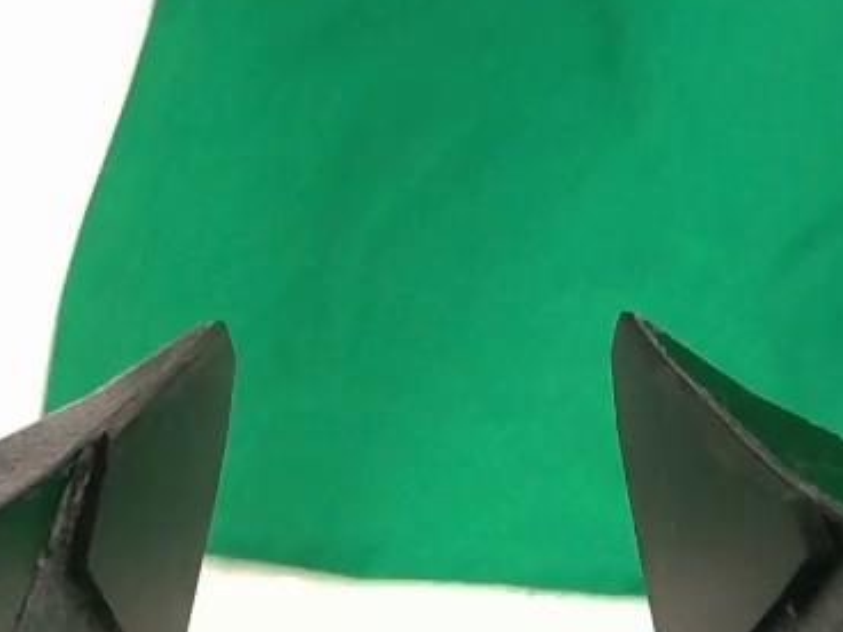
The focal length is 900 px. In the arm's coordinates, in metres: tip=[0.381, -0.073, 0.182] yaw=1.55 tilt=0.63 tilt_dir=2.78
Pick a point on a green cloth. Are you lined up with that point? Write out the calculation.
Green cloth: at (713, 10)
Spot straight below the gripper: (306, 152)
Gap right in the image: about 0.148 m
Gap up in the image: about 0.045 m
Image right, in the arm's axes = (cos(yaw), sin(yaw)) = (cos(1.55), sin(1.55)) = (0.021, 1.000)
Image up, in the arm's axes = (-sin(yaw), cos(yaw)) = (-1.000, 0.021)
Move = gap right * image right + gap up * image up = 0.148 * (0.021, 1.000) + 0.045 * (-1.000, 0.021) = (-0.042, 0.149) m
New position = tip + move = (0.381, -0.073) + (-0.042, 0.149) = (0.339, 0.076) m
Length of the move = sqrt((-0.042)^2 + 0.149^2) = 0.155 m
Lined up (within 0.02 m)? 0.155 >= 0.02, so no
